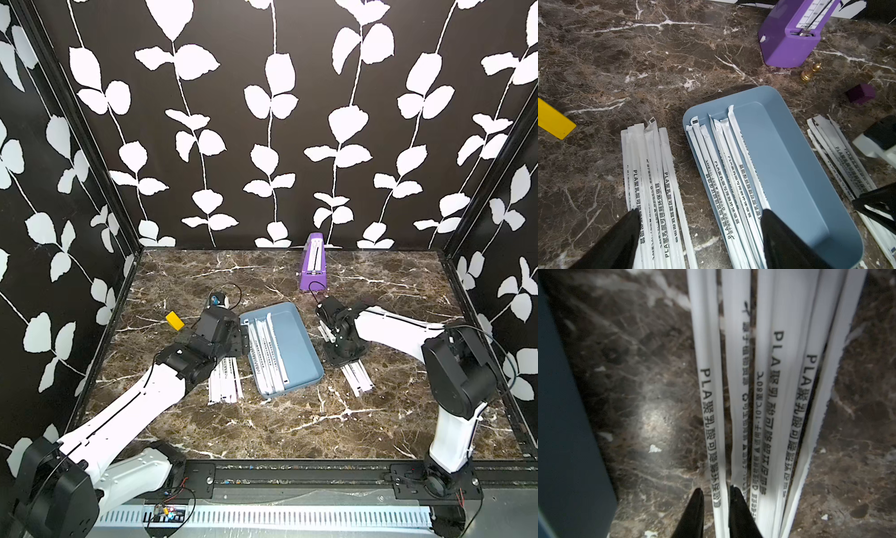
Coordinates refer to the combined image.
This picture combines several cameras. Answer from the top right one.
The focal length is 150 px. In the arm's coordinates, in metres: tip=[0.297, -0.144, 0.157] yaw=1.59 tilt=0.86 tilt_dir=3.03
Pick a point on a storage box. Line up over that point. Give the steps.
Storage box: at (788, 167)
Spot straight below the gripper: (682, 204)
Gap right in the image ≈ 0.188 m
Gap up in the image ≈ 0.053 m
Image right, in the arm's axes = (cos(yaw), sin(yaw)) = (cos(1.59), sin(1.59)) = (-0.019, 1.000)
Image up, in the arm's axes = (-sin(yaw), cos(yaw)) = (-1.000, -0.019)
Move = gap right × image right + gap up × image up = 0.188 × (-0.019, 1.000) + 0.053 × (-1.000, -0.019) = (-0.057, 0.187) m
New position = tip + move = (0.297, -0.144) + (-0.057, 0.187) = (0.240, 0.043) m
Distance to move = √((-0.057)² + 0.187²) = 0.195 m
Lined up before the move (within 0.02 m)? 0.195 ≥ 0.02, so no
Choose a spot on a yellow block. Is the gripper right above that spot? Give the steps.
Yellow block: at (547, 118)
Spot straight below the gripper: (682, 204)
Gap right in the image ≈ -0.203 m
Gap up in the image ≈ 0.110 m
Image right, in the arm's axes = (cos(yaw), sin(yaw)) = (cos(1.59), sin(1.59)) = (-0.019, 1.000)
Image up, in the arm's axes = (-sin(yaw), cos(yaw)) = (-1.000, -0.019)
Move = gap right × image right + gap up × image up = -0.203 × (-0.019, 1.000) + 0.110 × (-1.000, -0.019) = (-0.106, -0.205) m
New position = tip + move = (0.297, -0.144) + (-0.106, -0.205) = (0.191, -0.349) m
Distance to move = √((-0.106)² + (-0.205)²) = 0.231 m
Lined up (within 0.02 m)? 0.231 ≥ 0.02, so no
